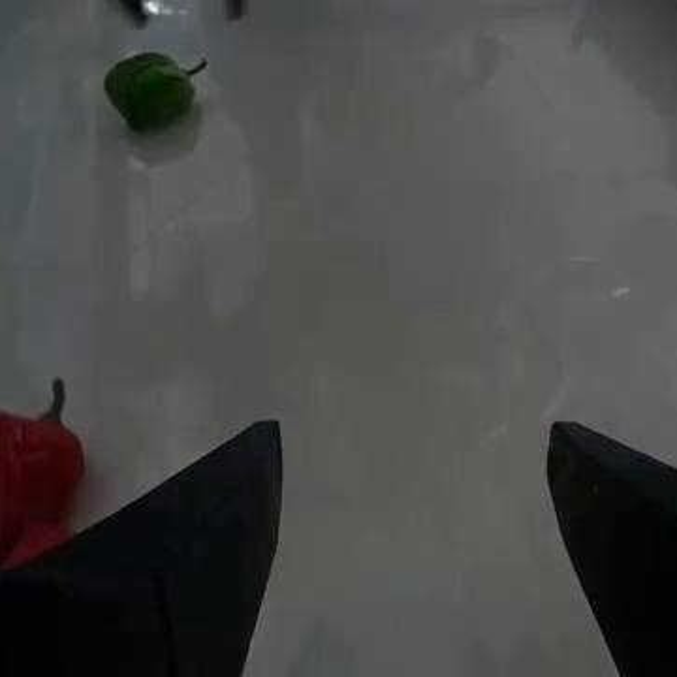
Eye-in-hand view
1. Suppose the image is cut down the middle and the two halves trade places. Would the small green pepper at (147, 83) then sit in the right-hand half?
Yes
2. A puck slides from the small green pepper at (147, 83) horizontally toward the right border of the image. Will it go over the image's central vertical line?
Yes
3. Raising the minimum range of a depth filter until one of the small red pepper at (17, 461) or the small green pepper at (147, 83) is dropped, which goes first?
The small red pepper
4. Compared with the small red pepper at (17, 461), does the small green pepper at (147, 83) need the focus ring turned more toward minimum focus?
No
